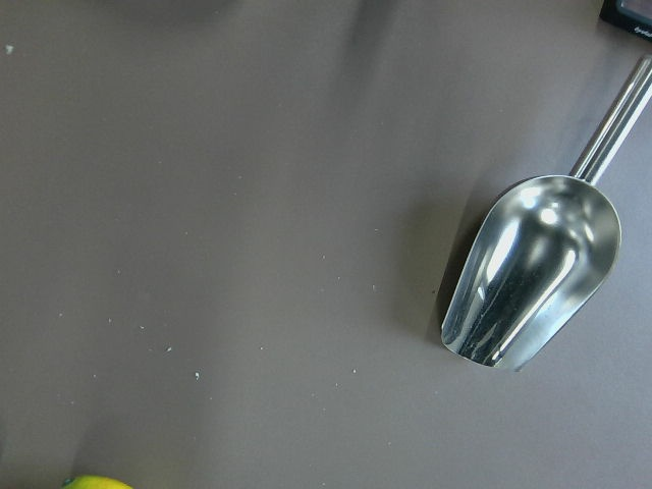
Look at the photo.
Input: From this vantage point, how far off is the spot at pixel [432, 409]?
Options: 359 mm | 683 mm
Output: 359 mm
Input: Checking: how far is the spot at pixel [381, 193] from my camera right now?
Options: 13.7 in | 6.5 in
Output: 13.7 in
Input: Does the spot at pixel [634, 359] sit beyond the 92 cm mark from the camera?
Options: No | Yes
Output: No
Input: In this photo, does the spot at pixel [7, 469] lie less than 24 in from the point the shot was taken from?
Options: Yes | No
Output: Yes
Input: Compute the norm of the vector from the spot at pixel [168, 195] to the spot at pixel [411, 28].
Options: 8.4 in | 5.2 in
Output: 8.4 in
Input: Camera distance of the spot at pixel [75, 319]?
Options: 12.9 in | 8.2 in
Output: 12.9 in
